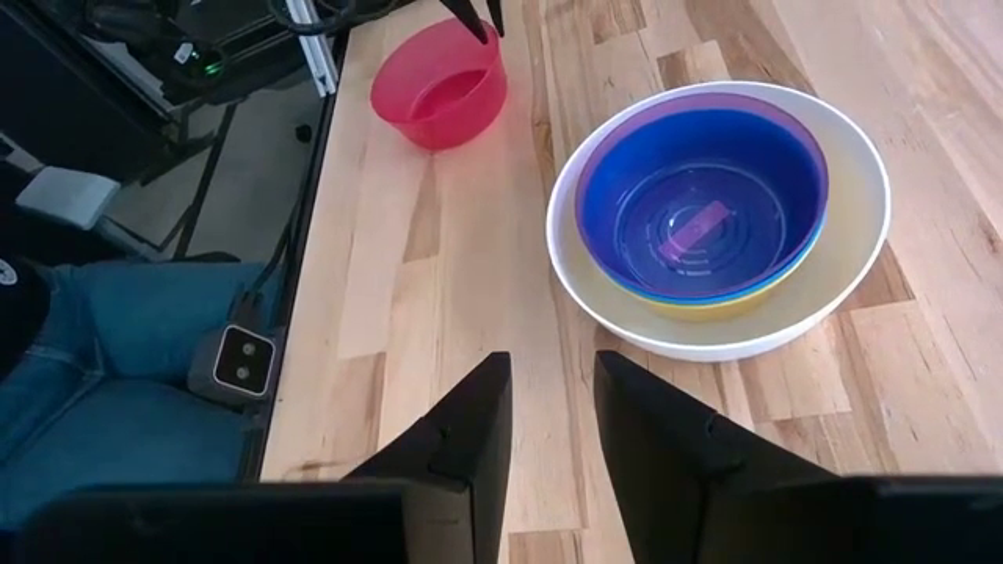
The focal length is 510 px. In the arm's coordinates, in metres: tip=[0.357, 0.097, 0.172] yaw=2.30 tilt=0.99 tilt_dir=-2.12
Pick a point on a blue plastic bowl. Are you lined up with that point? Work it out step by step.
Blue plastic bowl: pixel (707, 212)
Where the gripper would land if it went straight down: (682, 502)
Gap right in the image ≈ 0.044 m
Gap up in the image ≈ 0.142 m
Image right, in the arm's axes = (cos(yaw), sin(yaw)) = (cos(2.30), sin(2.30)) = (-0.666, 0.746)
Image up, in the arm's axes = (-sin(yaw), cos(yaw)) = (-0.746, -0.666)
Move = gap right × image right + gap up × image up = 0.044 × (-0.666, 0.746) + 0.142 × (-0.746, -0.666) = (-0.135, -0.062) m
Goal = tip + move = (0.357, 0.097) + (-0.135, -0.062) = (0.222, 0.035) m
Distance to move = √((-0.135)² + (-0.062)²) = 0.149 m
Lined up (within 0.02 m)? 0.149 ≥ 0.02, so no
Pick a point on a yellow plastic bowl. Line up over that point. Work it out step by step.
Yellow plastic bowl: pixel (713, 307)
Where the gripper would land if it went straight down: (682, 502)
Gap right in the image ≈ 0.034 m
Gap up in the image ≈ 0.069 m
Image right, in the arm's axes = (cos(yaw), sin(yaw)) = (cos(2.30), sin(2.30)) = (-0.666, 0.746)
Image up, in the arm's axes = (-sin(yaw), cos(yaw)) = (-0.746, -0.666)
Move = gap right × image right + gap up × image up = 0.034 × (-0.666, 0.746) + 0.069 × (-0.746, -0.666) = (-0.074, -0.021) m
Goal = tip + move = (0.357, 0.097) + (-0.074, -0.021) = (0.283, 0.076) m
Distance to move = √((-0.074)² + (-0.021)²) = 0.077 m
Lined up before the move (within 0.02 m)? 0.077 ≥ 0.02, so no
